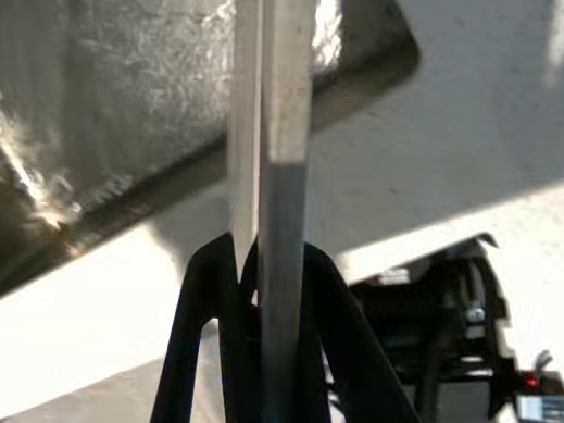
Tell me: point (456, 327) or point (449, 1), which is nearer the camera?
Answer: point (449, 1)
Tell me: point (489, 378) or point (548, 62), which is nearer the camera?
Answer: point (548, 62)
Tell me: point (538, 165) or point (51, 193), which is nearer the camera?
Answer: point (538, 165)
Determine the distance from point (449, 1) to point (456, 327). [metres] Just the number.
Answer: 0.873
What's the distance to point (489, 201) from the camera position? [metres] Just the number.
Answer: 0.424
Q: distance between point (489, 201) and point (538, 165)? [metres] Just the number.
Answer: 0.032
How much is the distance from point (489, 378) to point (548, 62)? [metres] Just the number.
Answer: 0.898
